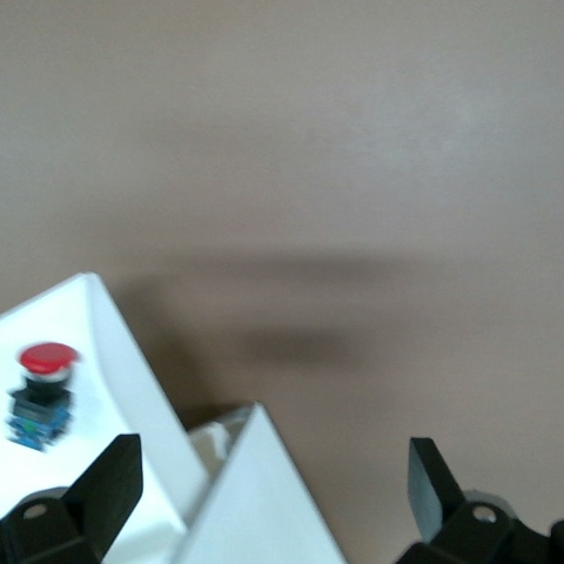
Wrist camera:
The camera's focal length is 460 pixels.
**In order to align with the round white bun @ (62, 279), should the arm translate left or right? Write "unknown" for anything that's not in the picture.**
unknown

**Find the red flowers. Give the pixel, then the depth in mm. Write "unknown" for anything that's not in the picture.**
unknown

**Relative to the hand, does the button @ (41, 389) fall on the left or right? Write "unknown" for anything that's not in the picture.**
left

